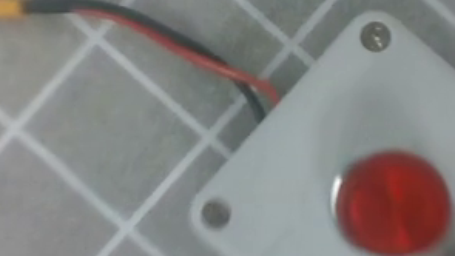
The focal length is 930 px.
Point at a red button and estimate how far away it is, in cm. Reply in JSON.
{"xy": [390, 201], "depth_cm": 21.1}
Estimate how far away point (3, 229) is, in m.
0.295
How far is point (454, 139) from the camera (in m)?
0.218
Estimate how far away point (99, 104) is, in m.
0.290
